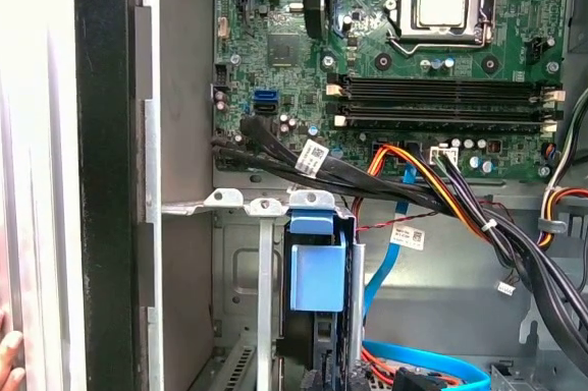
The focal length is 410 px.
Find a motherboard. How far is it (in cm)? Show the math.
Location: (356, 66)
Edge pixels: (215, 73), (560, 81)
Span in the image = √((560 - 215)² + (81 - 73)²) = 345 px
True span ≈ 24.1 cm
Distance from the camera = focal length × true span / span in the image = 410 × 24.1 / 345 = 28.6 cm
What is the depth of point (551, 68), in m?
0.278
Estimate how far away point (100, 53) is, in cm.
13.6
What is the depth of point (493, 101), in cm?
27.6
